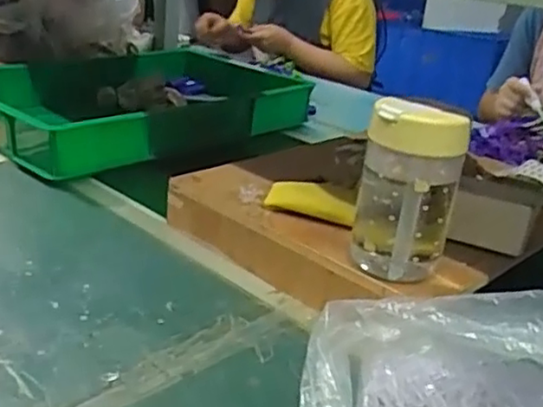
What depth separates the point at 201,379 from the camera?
53.2 centimetres

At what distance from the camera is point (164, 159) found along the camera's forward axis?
0.989 metres

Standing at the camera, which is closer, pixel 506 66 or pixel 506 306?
pixel 506 306

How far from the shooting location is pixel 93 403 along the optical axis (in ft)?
1.620

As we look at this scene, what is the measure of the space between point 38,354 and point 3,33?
816 mm

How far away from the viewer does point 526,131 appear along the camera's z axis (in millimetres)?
1221

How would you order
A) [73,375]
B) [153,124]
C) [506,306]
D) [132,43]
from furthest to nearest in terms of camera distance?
1. [132,43]
2. [153,124]
3. [73,375]
4. [506,306]

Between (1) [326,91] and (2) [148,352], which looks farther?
(1) [326,91]

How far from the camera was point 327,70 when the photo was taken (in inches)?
69.94

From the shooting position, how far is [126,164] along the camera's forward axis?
36.78 inches

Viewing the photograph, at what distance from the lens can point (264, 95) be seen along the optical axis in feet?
3.484

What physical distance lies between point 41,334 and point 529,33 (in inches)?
46.58

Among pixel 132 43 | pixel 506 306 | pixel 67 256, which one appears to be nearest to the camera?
pixel 506 306

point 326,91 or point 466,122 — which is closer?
point 466,122

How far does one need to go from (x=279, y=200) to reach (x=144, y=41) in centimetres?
79.1

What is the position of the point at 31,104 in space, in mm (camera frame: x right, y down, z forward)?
(-417, -172, 1117)

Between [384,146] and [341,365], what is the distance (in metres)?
0.194

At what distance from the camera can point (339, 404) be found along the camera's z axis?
38.6 cm

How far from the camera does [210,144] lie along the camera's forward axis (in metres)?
1.039

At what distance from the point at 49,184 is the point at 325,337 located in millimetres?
568

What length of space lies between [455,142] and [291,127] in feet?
2.299

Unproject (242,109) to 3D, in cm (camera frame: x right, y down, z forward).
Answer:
(-4.6, -14.9, 103.8)

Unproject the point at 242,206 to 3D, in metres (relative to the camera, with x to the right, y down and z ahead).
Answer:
(-0.032, 0.003, 0.720)
